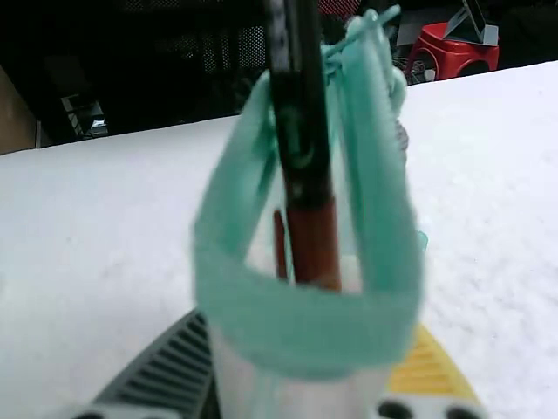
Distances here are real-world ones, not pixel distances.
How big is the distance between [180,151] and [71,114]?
4.610ft

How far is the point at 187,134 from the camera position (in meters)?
0.470

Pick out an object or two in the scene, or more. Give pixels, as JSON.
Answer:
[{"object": "teal pouch", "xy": [305, 324]}, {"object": "dark pen", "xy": [301, 131]}]

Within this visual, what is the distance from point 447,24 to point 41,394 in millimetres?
1745

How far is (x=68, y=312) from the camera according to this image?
0.962ft

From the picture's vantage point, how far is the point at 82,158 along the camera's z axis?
0.437 meters

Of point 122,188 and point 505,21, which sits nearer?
point 122,188

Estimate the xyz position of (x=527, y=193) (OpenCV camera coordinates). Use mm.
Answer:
(241, -17, 383)

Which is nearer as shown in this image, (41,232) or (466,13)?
(41,232)

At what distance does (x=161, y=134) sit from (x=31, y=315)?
0.816 ft

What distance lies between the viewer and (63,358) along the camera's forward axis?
10.52 inches

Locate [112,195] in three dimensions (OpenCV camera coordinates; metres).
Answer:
(-0.166, -0.015, 0.391)

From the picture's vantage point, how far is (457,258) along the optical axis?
1.063 ft

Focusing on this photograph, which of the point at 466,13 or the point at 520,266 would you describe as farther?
the point at 466,13

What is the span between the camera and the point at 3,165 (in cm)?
42.9

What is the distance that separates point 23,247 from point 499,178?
452mm

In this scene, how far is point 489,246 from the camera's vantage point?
1.095 feet

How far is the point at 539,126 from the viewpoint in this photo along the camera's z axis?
1.549 ft
